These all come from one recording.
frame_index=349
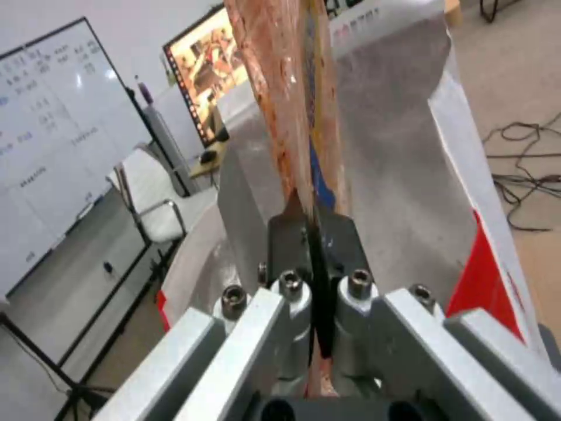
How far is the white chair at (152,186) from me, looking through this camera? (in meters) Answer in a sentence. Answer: As far as I can tell, the white chair at (152,186) is 2.27 m from the camera.
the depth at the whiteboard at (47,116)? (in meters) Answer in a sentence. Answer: The whiteboard at (47,116) appears at a camera distance of 2.15 m.
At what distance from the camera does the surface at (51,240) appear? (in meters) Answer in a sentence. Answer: From the lens, the surface at (51,240) is about 2.06 m away.
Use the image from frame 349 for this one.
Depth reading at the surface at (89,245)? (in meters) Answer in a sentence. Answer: The surface at (89,245) lies at roughly 2.48 m from the camera.
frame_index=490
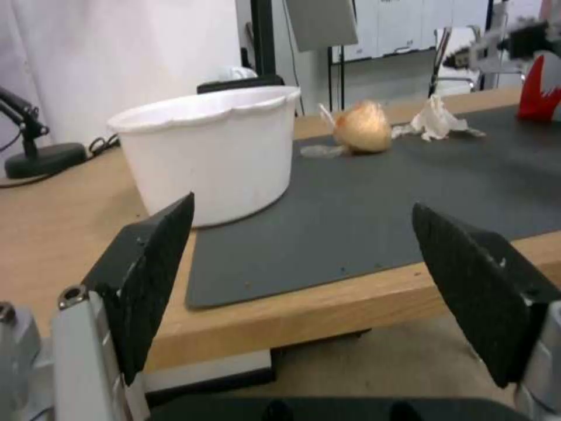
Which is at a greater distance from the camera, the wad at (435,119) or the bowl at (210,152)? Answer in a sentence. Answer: For the wad at (435,119) versus the bowl at (210,152), the deeper object is the wad.
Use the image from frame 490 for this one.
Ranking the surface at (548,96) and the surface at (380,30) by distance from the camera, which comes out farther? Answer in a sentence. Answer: Of the surface at (548,96) and the surface at (380,30), the more distant from the viewpoint is the surface at (380,30).
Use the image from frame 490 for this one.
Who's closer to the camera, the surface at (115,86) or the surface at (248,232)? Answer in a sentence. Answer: Comparing how far the surface at (115,86) and the surface at (248,232) are from the camera, the nearer is the surface at (248,232).
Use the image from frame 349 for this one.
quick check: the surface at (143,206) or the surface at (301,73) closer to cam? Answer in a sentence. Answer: Comparing how far the surface at (143,206) and the surface at (301,73) are from the camera, the nearer is the surface at (301,73).
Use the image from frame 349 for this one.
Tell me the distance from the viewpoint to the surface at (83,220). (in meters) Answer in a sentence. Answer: Seen from the camera, the surface at (83,220) lies at a depth of 2.44 m.
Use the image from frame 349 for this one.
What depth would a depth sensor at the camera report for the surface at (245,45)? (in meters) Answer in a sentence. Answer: Relative to the camera, the surface at (245,45) sits at a depth of 0.14 m.
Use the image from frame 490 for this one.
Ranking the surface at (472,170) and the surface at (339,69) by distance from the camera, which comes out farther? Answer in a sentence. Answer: Of the surface at (472,170) and the surface at (339,69), the one sitting further away is the surface at (339,69).
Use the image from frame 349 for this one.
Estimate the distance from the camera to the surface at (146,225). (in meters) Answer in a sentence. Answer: The surface at (146,225) lies at roughly 2.05 m from the camera.
